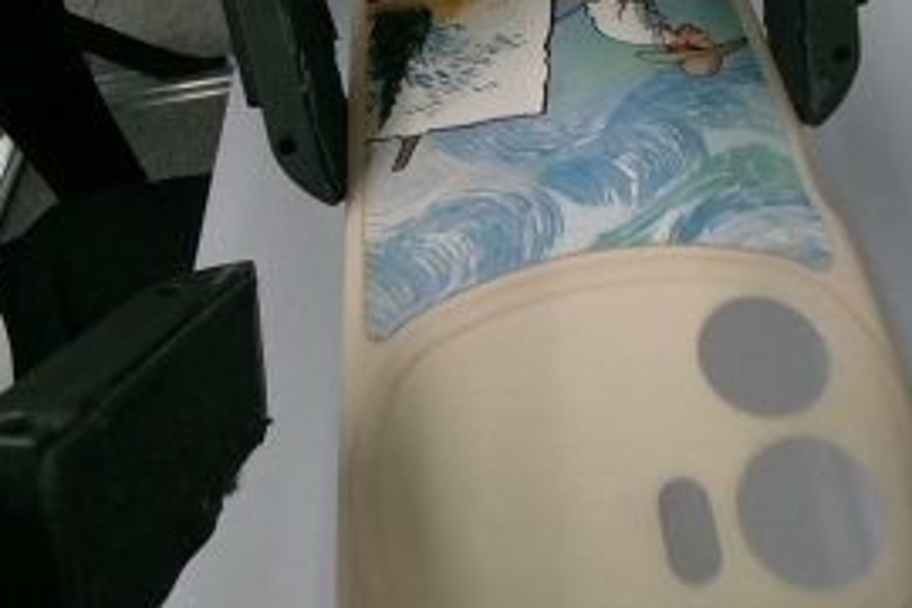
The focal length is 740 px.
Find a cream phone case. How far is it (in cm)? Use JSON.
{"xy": [643, 461], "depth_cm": 10.0}
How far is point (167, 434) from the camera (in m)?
0.064
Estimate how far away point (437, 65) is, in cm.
14.0
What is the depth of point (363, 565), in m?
0.099
